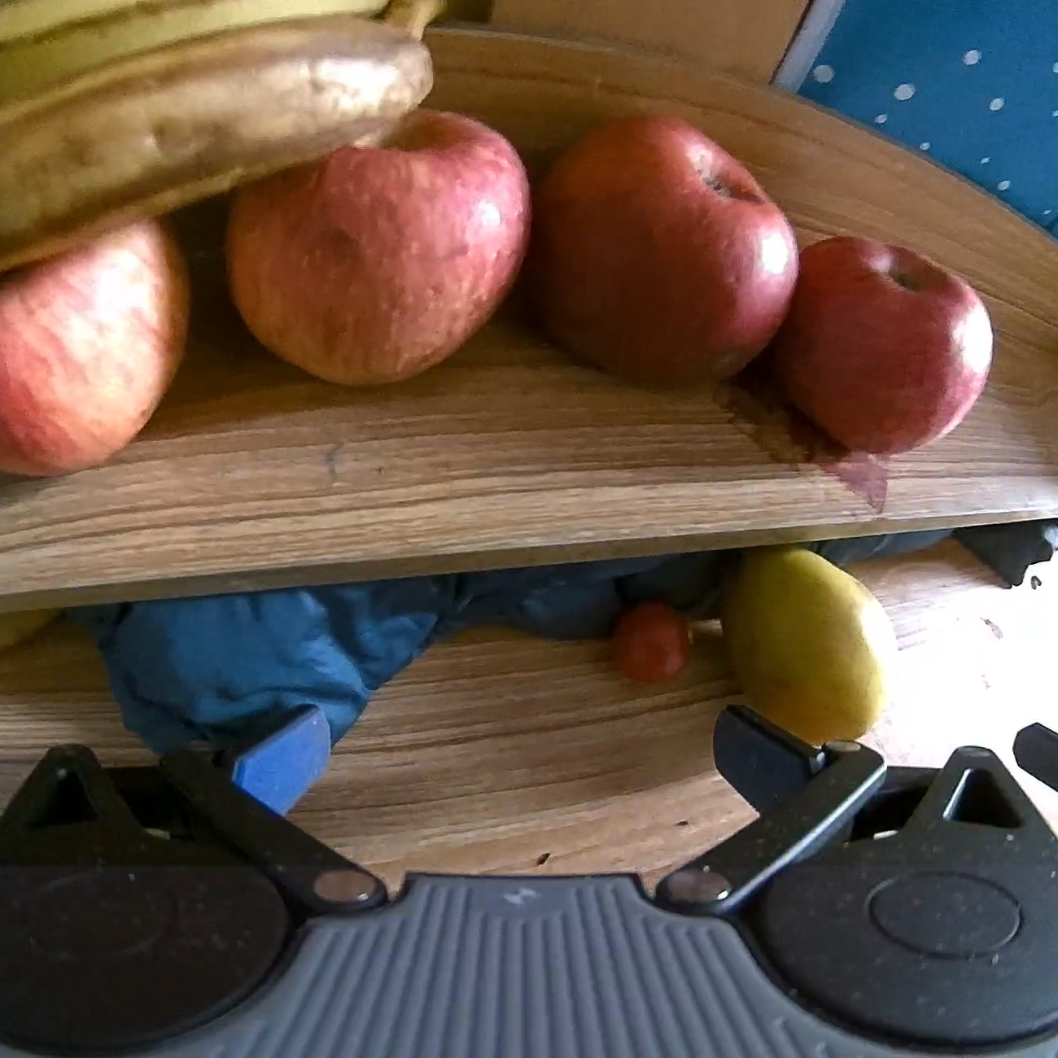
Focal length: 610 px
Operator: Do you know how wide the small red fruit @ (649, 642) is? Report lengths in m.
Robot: 0.025 meters
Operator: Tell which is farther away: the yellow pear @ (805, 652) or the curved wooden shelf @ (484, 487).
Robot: The yellow pear
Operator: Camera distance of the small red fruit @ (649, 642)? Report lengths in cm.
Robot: 17.6 centimeters
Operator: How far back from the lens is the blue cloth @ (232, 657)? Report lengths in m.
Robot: 0.130 meters
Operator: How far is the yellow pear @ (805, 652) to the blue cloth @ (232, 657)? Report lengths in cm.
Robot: 15.3 centimeters
